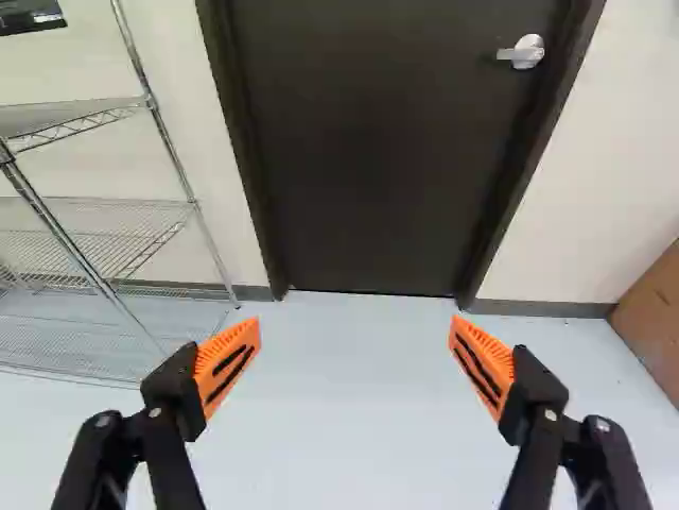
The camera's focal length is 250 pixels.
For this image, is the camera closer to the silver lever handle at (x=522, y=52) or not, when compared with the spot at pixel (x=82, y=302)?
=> Yes.
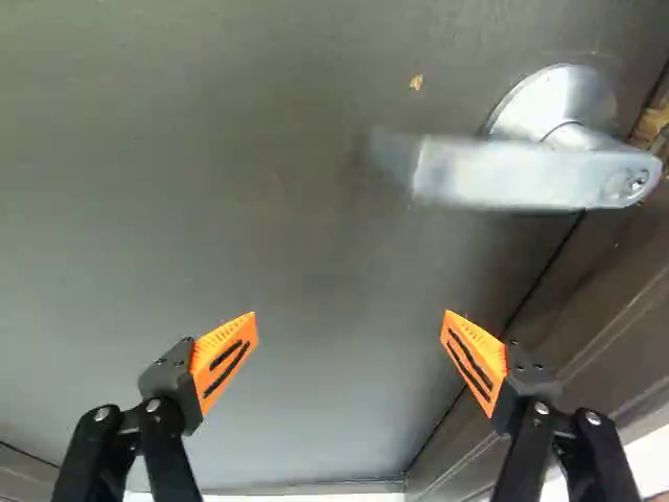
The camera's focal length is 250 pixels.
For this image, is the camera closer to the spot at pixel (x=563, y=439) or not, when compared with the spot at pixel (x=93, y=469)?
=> No.
